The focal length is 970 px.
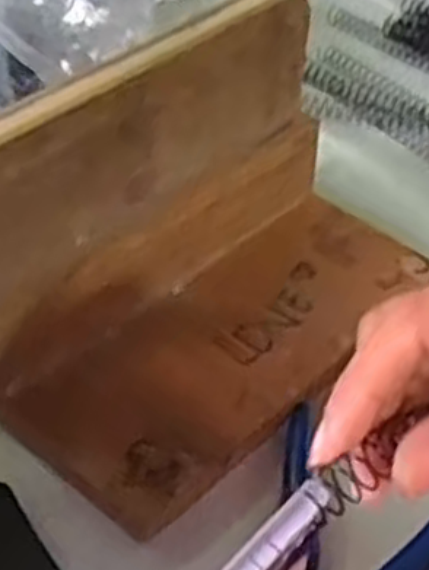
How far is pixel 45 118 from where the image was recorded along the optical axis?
375mm

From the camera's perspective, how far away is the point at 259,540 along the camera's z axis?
0.754 feet

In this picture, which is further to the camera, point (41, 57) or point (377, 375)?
point (41, 57)

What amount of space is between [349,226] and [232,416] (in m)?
0.136

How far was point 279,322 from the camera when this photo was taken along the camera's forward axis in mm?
452

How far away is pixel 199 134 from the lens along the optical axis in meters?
0.449

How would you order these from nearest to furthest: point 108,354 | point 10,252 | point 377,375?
point 377,375
point 10,252
point 108,354

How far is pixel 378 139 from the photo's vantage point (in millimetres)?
587

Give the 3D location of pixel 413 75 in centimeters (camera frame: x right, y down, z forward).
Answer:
(12.7, -13.4, 63.5)

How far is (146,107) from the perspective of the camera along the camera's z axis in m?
0.418

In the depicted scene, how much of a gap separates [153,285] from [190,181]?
0.171 feet

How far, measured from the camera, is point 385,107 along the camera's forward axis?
0.599 meters

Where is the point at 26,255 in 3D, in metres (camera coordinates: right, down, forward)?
(-0.077, -0.012, 0.398)

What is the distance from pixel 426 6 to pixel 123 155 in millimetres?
326

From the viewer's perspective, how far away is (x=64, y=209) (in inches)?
15.96

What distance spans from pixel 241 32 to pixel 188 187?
7.4 centimetres

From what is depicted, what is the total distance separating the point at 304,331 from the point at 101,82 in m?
0.146

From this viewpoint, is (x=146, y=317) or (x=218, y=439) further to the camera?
(x=146, y=317)

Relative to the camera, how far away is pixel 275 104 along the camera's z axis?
474 millimetres

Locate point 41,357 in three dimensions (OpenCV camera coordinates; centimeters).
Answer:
(-7.5, 3.1, 41.5)

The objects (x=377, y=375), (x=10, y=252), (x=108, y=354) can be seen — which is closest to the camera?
(x=377, y=375)

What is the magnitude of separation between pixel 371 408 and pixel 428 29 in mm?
463
